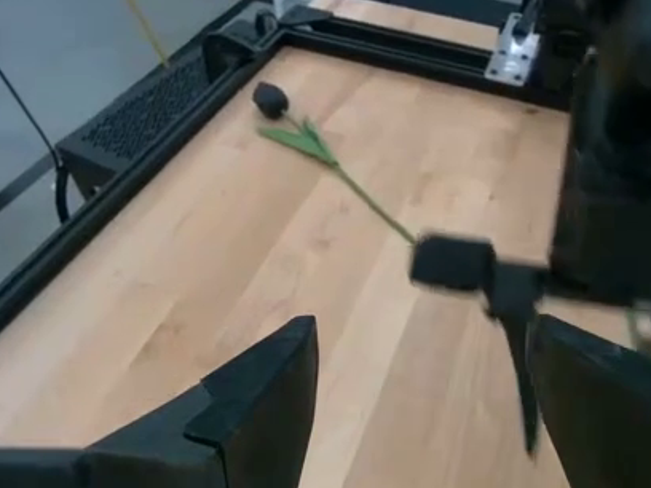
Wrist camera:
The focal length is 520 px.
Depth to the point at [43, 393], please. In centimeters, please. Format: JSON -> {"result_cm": 40.6}
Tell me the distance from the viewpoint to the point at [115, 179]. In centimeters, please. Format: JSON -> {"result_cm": 53.6}
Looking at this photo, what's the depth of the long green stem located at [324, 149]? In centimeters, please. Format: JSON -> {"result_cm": 58.4}
